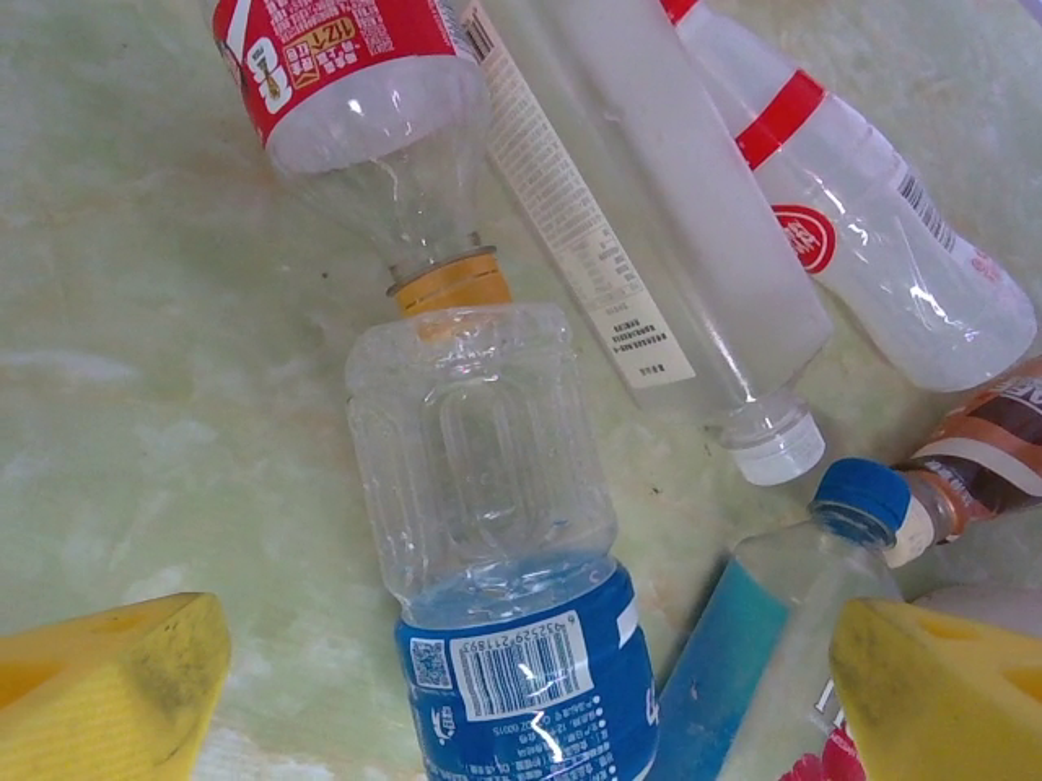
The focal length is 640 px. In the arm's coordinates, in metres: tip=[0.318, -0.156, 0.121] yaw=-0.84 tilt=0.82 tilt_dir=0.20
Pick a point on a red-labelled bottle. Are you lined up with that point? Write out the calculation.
Red-labelled bottle: at (350, 74)
Spot straight below the gripper: (400, 556)
Offset right in the image: about -0.022 m
Offset up in the image: about 0.107 m
Image right, in the arm's axes = (cos(yaw), sin(yaw)) = (cos(-0.84), sin(-0.84)) = (0.667, -0.745)
Image up, in the arm's axes = (-sin(yaw), cos(yaw)) = (0.745, 0.667)
Move = offset right * image right + offset up * image up = -0.022 * (0.667, -0.745) + 0.107 * (0.745, 0.667) = (0.065, 0.088) m
Goal = tip + move = (0.318, -0.156) + (0.065, 0.088) = (0.383, -0.068) m
Distance to move = sqrt(0.065^2 + 0.088^2) = 0.109 m
Lined up (within 0.02 m)? 0.109 >= 0.02, so no
